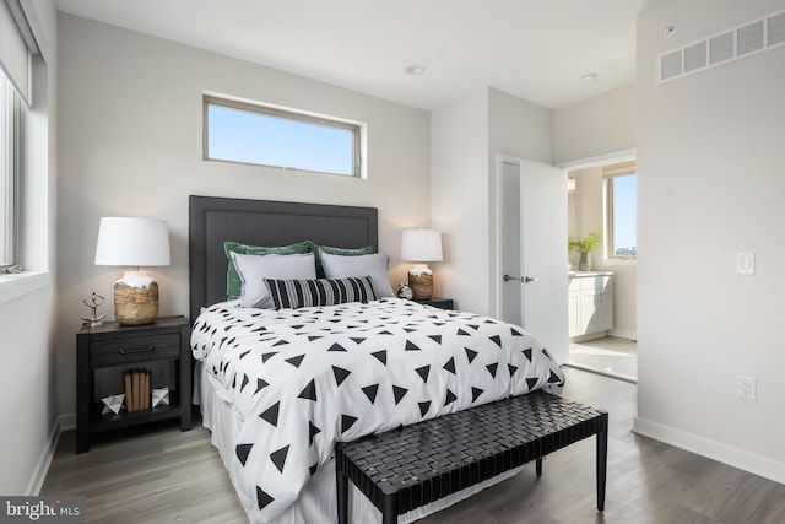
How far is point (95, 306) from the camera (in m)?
2.760
